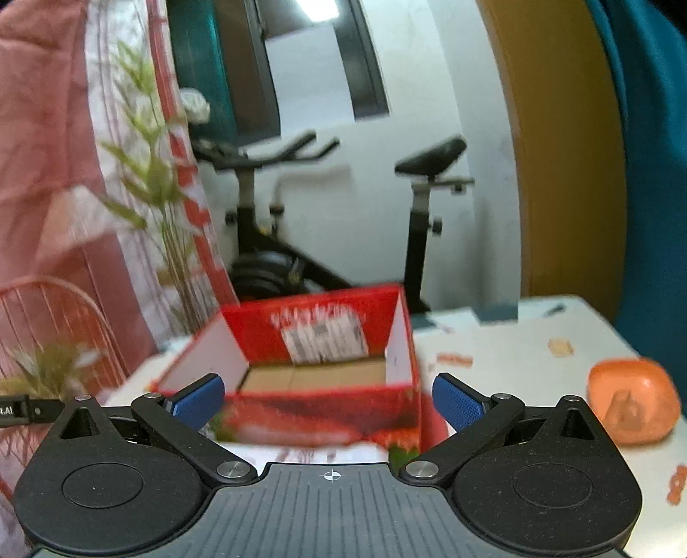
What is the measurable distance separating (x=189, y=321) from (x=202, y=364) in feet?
1.481

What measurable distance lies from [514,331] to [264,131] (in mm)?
1341

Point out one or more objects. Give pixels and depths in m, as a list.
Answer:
- bench (507, 343): 0.474 m

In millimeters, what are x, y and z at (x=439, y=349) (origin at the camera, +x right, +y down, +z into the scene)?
(188, 84, 513)

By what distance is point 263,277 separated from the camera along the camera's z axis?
3.643ft

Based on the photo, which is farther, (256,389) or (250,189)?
(250,189)

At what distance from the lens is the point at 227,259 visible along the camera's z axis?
117.1 centimetres

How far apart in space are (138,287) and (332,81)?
45.61 inches

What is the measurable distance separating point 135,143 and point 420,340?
0.806m

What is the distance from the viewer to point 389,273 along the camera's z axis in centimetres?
132.5

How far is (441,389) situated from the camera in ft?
0.396

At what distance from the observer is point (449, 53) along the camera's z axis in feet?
2.787

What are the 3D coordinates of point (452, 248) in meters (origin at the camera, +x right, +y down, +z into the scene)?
(0.515, -0.213, 1.241)

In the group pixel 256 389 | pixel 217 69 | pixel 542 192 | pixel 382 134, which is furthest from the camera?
pixel 217 69

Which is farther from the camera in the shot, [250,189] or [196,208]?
[250,189]

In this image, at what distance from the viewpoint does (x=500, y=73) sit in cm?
50.8

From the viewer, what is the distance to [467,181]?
0.873 meters

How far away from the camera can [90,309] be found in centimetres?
51.8
